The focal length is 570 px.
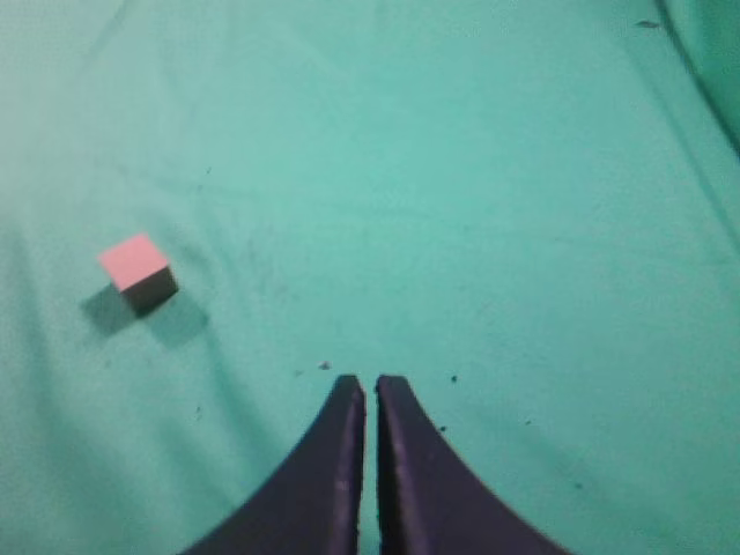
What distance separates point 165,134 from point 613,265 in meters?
0.330

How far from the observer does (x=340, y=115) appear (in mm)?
447

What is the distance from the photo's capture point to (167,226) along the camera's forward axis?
1.230ft

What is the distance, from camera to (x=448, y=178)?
41.5cm

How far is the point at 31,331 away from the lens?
0.327 meters

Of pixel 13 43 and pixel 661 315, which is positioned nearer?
pixel 661 315

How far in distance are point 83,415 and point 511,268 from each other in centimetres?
26.5

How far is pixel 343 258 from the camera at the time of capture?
0.369 meters

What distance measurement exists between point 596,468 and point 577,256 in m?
0.139

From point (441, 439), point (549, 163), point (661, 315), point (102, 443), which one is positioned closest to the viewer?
point (441, 439)

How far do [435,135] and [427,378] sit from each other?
200 mm

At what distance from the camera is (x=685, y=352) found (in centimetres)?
34.7

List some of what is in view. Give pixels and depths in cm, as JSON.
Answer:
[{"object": "cube block", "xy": [135, 271], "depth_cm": 32.0}]

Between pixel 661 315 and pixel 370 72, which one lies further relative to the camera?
pixel 370 72

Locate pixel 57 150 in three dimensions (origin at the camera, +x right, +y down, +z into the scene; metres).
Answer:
(-0.224, -0.075, 0.406)

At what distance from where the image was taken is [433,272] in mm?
368

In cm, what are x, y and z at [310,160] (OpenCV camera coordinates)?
(-4.6, -7.1, 41.7)

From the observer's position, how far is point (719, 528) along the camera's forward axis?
291 millimetres
